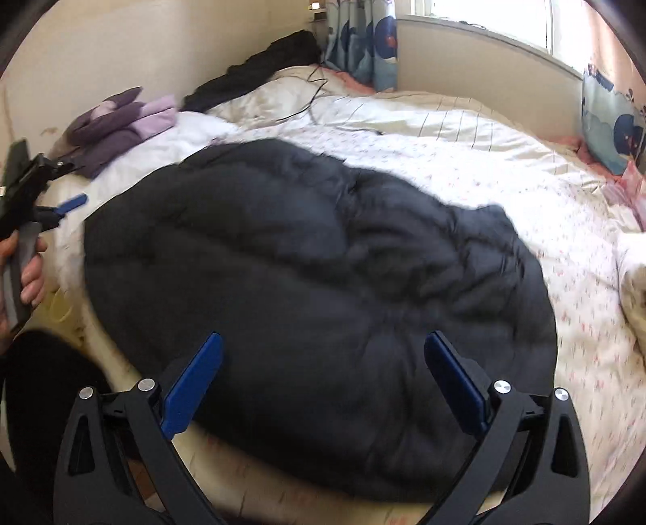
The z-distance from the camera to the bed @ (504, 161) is 50.9 centimeters.
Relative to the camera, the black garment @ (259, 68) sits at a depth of 75.5 centimeters.
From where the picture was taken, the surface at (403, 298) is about 18.8 centimeters away.
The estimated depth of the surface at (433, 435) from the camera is 12.3 centimeters.
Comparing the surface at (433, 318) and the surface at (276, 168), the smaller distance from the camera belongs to the surface at (433, 318).
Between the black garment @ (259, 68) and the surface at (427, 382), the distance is 111.5 centimeters.
